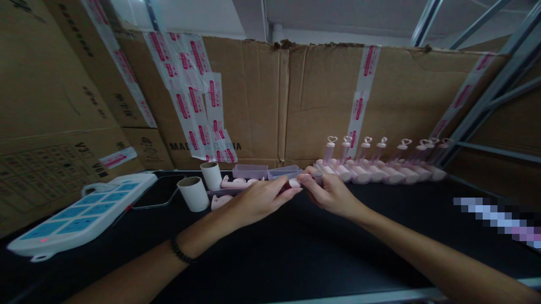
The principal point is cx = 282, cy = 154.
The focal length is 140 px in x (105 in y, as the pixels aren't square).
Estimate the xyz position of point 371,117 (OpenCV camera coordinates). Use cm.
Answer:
(30.3, -16.6, 46.8)

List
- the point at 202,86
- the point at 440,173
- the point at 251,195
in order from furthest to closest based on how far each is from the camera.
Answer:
1. the point at 440,173
2. the point at 202,86
3. the point at 251,195

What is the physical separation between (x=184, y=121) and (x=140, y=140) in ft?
0.559

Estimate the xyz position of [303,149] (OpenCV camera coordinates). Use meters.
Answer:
(0.080, -0.024, 0.515)

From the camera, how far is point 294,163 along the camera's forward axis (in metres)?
0.538

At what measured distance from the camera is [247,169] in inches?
18.58

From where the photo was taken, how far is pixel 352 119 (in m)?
0.465

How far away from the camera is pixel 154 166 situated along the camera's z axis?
1.630 ft

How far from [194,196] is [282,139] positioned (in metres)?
0.326

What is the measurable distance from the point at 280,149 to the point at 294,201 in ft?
0.767

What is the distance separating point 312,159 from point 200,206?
40.3 centimetres

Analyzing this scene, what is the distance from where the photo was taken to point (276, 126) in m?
0.452

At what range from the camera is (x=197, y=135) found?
44.4 cm

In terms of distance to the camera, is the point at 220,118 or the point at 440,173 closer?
the point at 220,118

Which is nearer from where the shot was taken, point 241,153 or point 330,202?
point 330,202

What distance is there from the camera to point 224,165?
20.24 inches

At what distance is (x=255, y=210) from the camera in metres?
0.203

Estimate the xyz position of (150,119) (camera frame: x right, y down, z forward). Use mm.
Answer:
(-381, -134, 398)

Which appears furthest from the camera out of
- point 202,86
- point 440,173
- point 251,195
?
point 440,173

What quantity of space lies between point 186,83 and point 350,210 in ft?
1.738

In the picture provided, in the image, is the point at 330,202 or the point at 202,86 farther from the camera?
the point at 202,86

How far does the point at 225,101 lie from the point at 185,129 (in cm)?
17.5

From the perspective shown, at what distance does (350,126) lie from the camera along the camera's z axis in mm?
483
